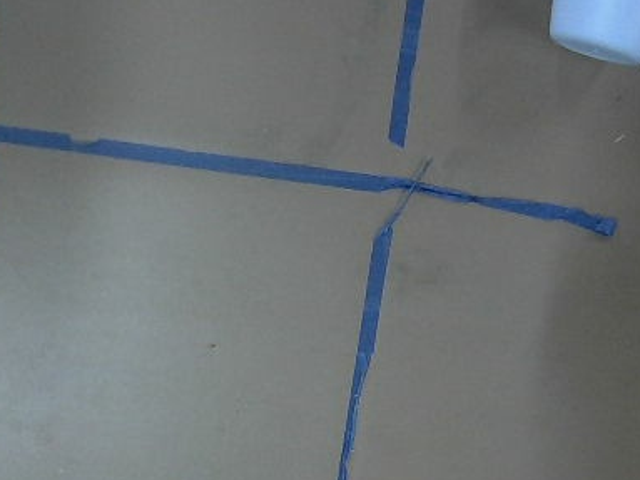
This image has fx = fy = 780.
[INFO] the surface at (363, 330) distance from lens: 470 millimeters.
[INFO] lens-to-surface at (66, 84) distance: 460 millimeters.
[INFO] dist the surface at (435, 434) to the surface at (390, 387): 41 millimeters.
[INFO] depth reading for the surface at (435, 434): 475 millimeters.
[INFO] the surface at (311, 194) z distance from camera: 463 millimeters.
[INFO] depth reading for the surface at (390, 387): 473 millimeters.
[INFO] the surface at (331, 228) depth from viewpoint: 464 millimeters.
